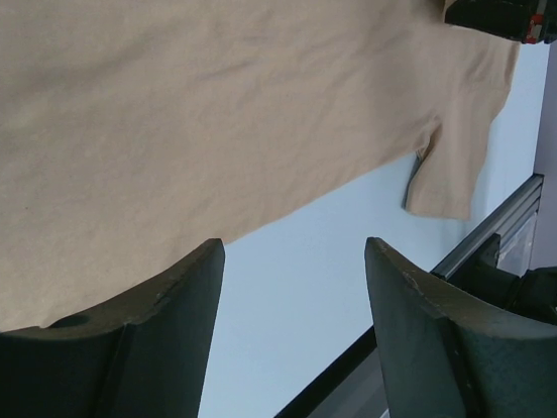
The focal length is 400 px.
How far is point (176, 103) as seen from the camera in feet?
0.74

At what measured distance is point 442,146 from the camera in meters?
0.43

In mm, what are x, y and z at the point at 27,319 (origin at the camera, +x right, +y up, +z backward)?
(-127, -56, -205)

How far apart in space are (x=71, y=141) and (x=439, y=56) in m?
0.35

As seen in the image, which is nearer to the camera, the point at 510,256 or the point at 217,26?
the point at 217,26

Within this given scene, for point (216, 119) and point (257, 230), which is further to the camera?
point (257, 230)

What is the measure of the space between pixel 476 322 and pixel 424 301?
1.6cm

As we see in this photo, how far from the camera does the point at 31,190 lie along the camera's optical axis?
191 mm

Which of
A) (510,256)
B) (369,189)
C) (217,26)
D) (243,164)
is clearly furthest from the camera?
(510,256)

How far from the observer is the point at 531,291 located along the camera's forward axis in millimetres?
515

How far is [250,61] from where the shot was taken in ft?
0.82

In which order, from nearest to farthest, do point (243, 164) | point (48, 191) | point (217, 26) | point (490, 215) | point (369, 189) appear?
point (48, 191)
point (217, 26)
point (243, 164)
point (369, 189)
point (490, 215)

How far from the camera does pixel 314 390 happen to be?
0.40 m

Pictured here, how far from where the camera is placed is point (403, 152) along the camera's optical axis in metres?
0.39

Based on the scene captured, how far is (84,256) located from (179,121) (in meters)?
0.09

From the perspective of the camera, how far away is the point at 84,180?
0.673 ft

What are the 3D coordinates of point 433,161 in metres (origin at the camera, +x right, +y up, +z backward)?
(0.171, 0.053, -0.426)

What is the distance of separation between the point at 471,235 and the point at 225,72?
0.48m

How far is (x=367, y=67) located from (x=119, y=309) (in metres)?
0.30

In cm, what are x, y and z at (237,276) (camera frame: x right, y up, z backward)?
(-3.0, -4.9, -29.1)

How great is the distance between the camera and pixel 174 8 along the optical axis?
0.21 meters

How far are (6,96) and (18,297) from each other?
96 mm

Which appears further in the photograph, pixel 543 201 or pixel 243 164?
pixel 543 201
